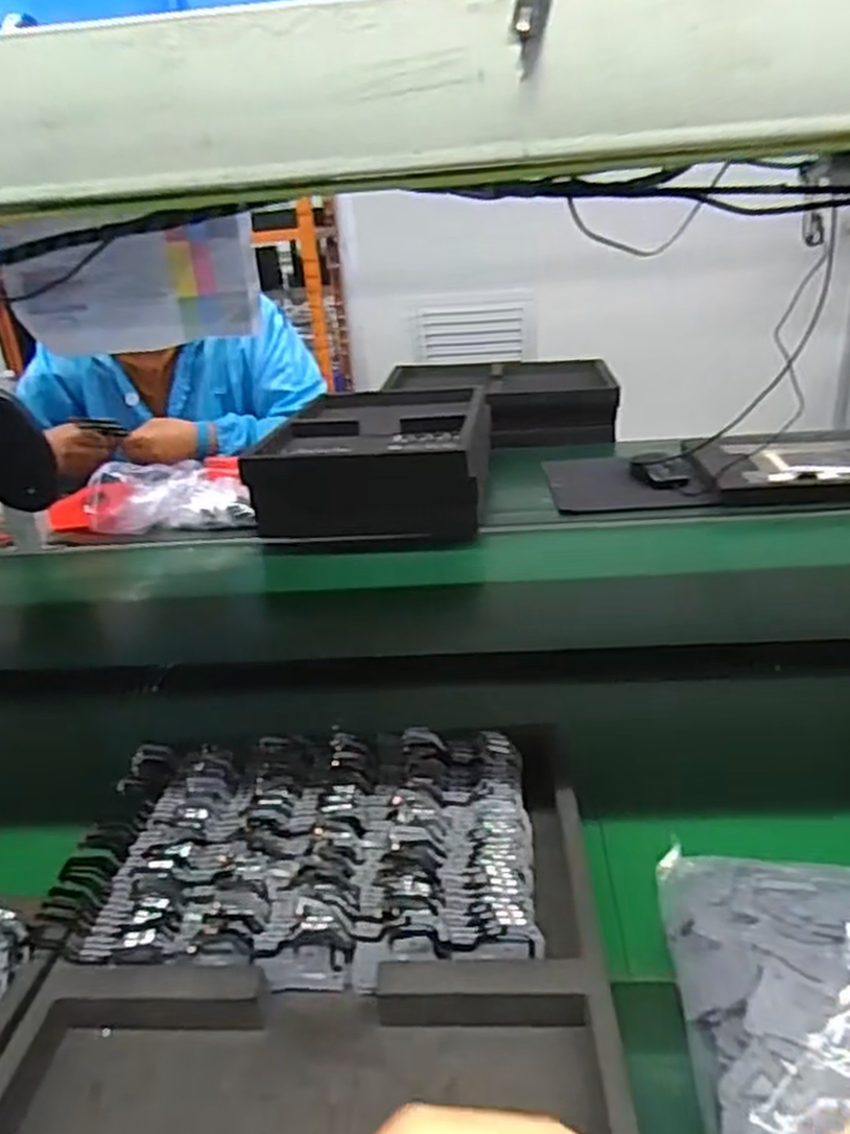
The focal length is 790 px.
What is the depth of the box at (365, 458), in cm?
116.6
